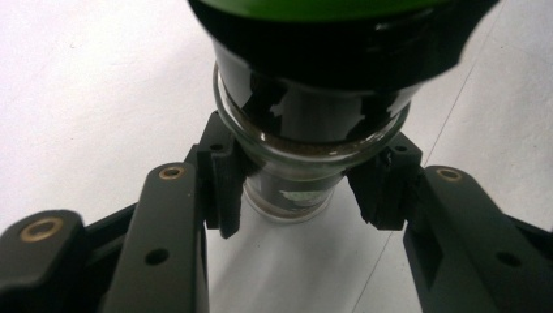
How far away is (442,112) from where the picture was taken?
150 mm

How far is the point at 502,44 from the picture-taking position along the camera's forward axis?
16.9cm

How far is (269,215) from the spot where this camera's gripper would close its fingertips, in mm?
33

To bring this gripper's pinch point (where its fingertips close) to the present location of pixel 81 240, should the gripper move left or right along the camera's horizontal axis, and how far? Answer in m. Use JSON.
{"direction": "left", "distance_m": 0.036}

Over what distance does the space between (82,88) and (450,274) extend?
175 mm

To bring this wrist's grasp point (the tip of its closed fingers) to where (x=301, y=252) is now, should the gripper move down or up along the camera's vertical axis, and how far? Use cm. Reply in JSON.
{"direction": "down", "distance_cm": 4.6}

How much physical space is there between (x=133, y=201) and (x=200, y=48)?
9.1 cm

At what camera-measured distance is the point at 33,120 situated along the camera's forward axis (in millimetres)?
140

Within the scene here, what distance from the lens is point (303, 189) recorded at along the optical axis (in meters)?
0.071

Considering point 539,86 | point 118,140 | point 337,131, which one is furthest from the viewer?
point 539,86

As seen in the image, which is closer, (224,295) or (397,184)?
(397,184)

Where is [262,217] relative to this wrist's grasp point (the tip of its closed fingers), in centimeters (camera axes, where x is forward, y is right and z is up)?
(1.8, -1.1, -3.1)

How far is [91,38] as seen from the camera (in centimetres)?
16.1

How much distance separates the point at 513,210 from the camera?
5.15 inches

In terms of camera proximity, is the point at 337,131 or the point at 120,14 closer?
the point at 337,131

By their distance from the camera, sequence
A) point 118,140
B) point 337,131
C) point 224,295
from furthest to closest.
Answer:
point 118,140, point 224,295, point 337,131

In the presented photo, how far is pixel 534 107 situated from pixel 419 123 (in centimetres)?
6.7

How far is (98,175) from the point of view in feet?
0.430

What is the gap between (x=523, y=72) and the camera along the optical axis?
0.162 m

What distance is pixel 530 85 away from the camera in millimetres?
158

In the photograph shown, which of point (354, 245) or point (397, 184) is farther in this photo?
point (354, 245)

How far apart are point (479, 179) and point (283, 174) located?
12.3 centimetres

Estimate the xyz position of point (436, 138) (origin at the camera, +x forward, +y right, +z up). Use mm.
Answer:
(144, 81, 9)

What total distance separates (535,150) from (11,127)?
0.862 feet

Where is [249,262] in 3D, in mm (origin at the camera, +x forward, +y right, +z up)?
(119, -11, -44)

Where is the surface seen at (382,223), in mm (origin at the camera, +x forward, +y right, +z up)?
(72, 27, -17)
